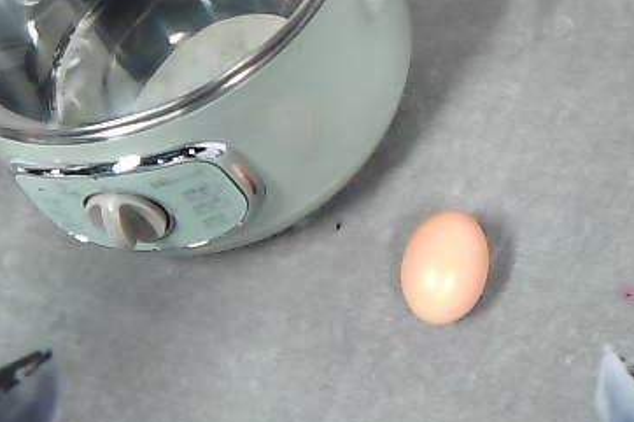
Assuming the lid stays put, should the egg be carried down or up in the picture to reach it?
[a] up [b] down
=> a
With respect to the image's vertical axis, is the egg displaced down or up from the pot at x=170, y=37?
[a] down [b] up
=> a
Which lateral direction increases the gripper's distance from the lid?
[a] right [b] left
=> a
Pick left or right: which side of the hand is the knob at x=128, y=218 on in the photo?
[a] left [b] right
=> a
